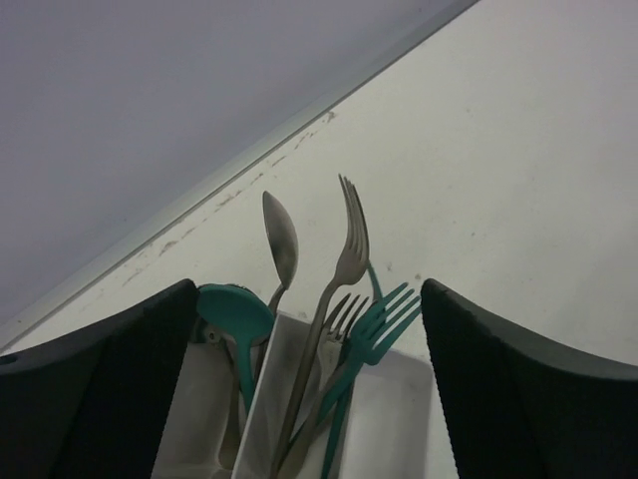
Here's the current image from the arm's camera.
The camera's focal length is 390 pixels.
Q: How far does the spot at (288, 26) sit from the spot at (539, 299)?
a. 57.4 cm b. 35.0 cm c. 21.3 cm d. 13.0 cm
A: b
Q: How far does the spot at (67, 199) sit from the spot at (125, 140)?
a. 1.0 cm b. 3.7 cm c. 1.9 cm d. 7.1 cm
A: d
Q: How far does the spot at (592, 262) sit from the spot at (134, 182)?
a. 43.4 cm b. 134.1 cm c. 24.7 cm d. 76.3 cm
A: a
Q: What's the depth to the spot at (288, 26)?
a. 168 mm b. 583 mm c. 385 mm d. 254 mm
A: c
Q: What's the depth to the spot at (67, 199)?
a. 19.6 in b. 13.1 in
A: b
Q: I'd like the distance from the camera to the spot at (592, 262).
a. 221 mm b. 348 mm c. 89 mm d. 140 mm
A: b
